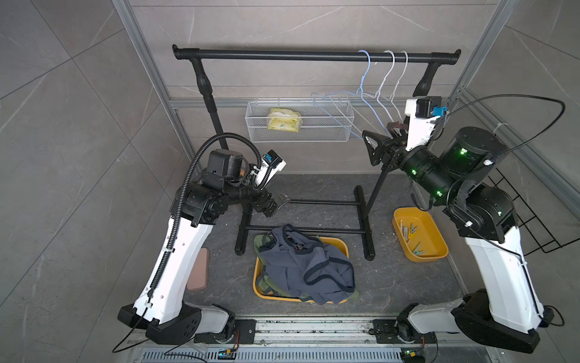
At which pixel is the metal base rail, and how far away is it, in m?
(319, 340), 0.743 m
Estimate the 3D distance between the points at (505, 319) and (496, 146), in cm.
30.4
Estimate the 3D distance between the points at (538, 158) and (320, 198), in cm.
76.5
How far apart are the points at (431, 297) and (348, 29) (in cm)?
100.7
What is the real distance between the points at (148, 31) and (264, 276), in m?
0.944
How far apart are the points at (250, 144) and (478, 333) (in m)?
0.587
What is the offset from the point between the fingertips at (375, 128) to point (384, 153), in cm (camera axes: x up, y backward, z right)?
-6.8, 6.3, -0.4
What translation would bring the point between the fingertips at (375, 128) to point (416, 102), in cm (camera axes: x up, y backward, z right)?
1.0, 11.9, 2.8
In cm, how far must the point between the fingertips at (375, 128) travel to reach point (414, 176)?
14.5
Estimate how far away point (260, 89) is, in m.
0.906
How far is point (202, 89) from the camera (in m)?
0.579
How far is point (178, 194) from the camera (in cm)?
40.2
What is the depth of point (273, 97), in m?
0.931
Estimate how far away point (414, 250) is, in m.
0.930
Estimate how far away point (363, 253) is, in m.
0.936
